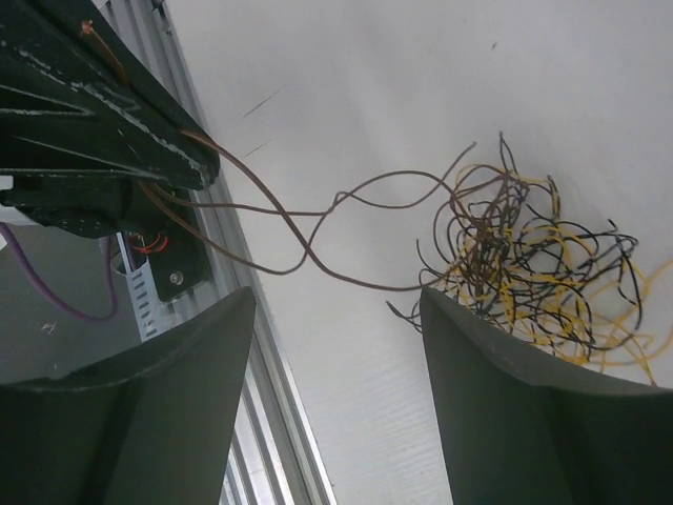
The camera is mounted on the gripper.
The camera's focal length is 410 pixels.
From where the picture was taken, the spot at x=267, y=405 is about 0.38 metres away.
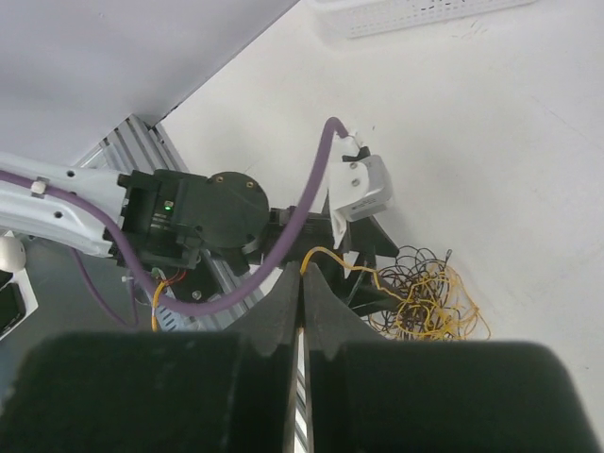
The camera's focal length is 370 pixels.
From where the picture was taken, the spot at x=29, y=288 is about 0.68 metres away.
